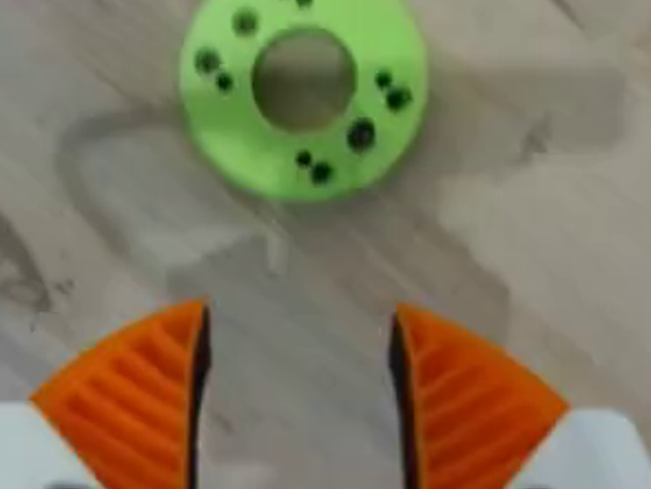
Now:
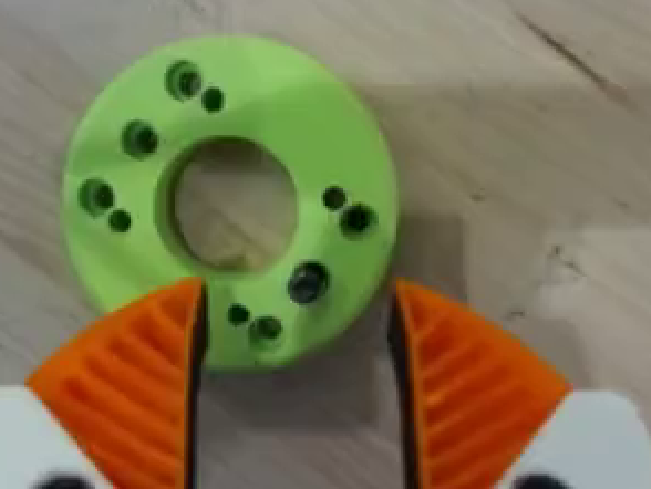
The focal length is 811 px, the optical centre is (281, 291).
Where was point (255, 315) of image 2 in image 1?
[316, 159]
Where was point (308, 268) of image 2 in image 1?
[361, 128]
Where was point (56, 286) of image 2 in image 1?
[158, 131]
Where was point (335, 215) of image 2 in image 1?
[383, 92]
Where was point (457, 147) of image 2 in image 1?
[469, 55]
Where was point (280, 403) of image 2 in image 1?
[318, 236]
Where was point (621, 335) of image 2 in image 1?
[567, 205]
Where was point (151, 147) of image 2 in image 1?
[252, 28]
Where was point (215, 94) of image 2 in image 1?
out of view
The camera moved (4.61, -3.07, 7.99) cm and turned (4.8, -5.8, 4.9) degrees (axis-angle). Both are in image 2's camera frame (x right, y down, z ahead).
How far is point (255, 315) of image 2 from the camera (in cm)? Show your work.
Same point in image 1: (316, 159)
Lens distortion: small
With the camera's turn undone = (316, 159) rotated by (-4.8, 5.8, -4.9) degrees = (390, 221)
Shift in x = 390 - 255 = 135 px
Pixels from centre = 390 - 281 = 109 px
Depth = (focal length * move right - pixels from centre * move ahead) / shift = (811 * 4.61 - 109 * 7.99) / 135 = (3738.71 - 870.91) / 135 = 2867.8 / 135 = 21.2 cm
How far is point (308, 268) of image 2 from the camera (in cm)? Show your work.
Same point in image 1: (361, 128)
Lens distortion: small
With the camera's turn undone = (361, 128) rotated by (-4.8, 5.8, -4.9) degrees = (432, 186)
Shift in x = 432 - 308 = 124 px
Pixels from centre = 432 - 281 = 151 px
Depth = (focal length * move right - pixels from centre * move ahead) / shift = (811 * 4.61 - 151 * 7.99) / 124 = (3738.71 - 1206.49) / 124 = 2532.22 / 124 = 20.4 cm
